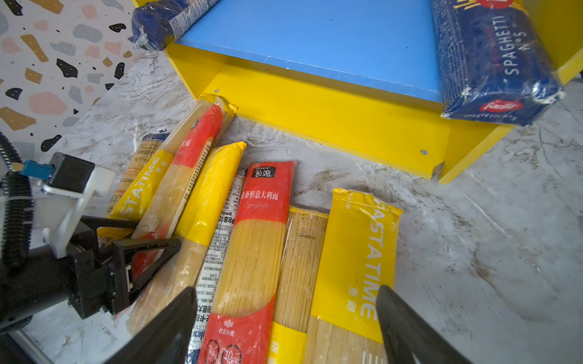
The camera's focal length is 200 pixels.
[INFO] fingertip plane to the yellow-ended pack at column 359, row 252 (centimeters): 11.1
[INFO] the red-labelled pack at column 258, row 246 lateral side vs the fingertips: left
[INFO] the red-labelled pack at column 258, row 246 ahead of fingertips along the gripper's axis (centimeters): 14.1
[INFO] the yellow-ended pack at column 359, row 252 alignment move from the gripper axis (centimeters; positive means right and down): 8.4, 8.7
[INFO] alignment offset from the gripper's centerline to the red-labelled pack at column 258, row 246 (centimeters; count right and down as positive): -3.4, 10.5
